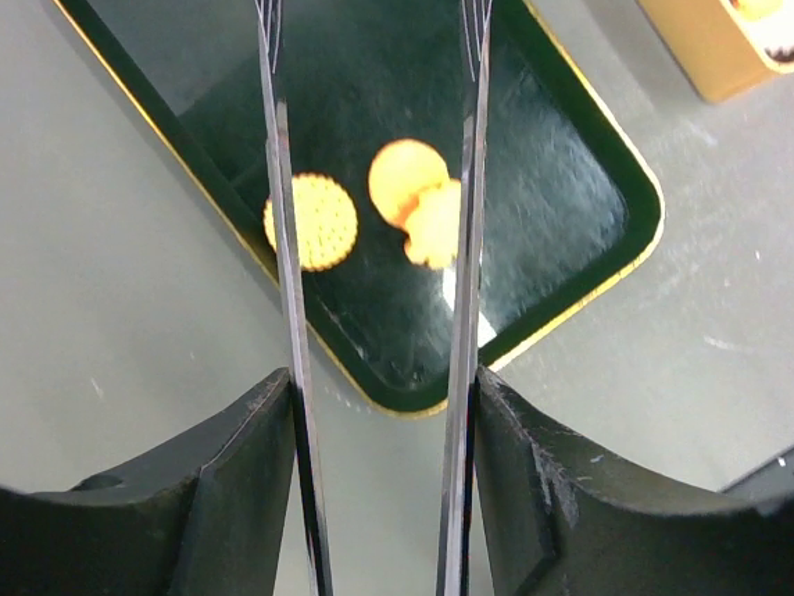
breadth of the orange cookie at (407, 166) (millimeters): 29
the orange cookie at (407, 166) longest visible dimension (millimeters): 41
Distance (the tray at (369, 61), the round cookie at (326, 227)) (millimeters): 89
